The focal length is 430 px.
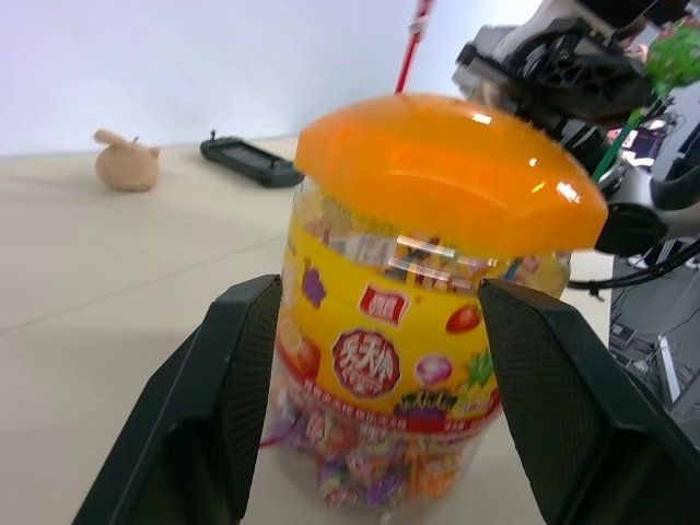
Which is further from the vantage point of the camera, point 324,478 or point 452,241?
point 324,478

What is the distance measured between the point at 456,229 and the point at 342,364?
7.7cm

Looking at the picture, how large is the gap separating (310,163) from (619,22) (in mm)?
181

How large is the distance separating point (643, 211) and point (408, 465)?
26.6cm

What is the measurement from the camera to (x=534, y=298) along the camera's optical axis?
8.4cm

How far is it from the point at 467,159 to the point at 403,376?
0.089 meters

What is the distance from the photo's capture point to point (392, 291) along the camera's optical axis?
165mm

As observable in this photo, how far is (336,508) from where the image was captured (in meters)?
0.229

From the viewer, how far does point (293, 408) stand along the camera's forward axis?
0.219m

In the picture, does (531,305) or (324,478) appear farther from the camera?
(324,478)

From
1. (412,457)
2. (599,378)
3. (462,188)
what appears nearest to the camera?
(599,378)

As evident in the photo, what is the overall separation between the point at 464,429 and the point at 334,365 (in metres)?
0.070

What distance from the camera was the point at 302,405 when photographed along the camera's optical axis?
21.2 centimetres

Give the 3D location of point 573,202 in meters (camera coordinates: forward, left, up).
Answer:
(0.150, -0.080, 0.023)

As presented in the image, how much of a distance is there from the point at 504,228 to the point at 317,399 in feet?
0.379

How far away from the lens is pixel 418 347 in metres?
0.169

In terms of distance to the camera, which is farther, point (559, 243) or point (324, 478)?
point (324, 478)

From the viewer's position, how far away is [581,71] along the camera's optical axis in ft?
0.688

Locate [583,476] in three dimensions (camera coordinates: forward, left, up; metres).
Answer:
(0.062, -0.035, -0.030)

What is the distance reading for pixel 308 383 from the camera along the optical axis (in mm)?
201

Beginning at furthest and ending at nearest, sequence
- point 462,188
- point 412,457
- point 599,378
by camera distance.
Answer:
point 412,457
point 462,188
point 599,378

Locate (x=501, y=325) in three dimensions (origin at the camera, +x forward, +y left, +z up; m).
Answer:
(0.093, -0.033, -0.013)

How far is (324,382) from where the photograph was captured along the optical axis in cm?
19.4
